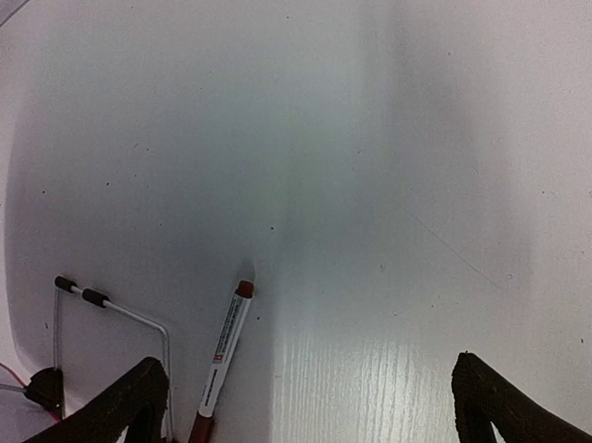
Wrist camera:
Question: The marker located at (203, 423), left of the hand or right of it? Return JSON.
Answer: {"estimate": "left"}

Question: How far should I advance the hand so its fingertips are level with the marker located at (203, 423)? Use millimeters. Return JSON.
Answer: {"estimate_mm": 49}

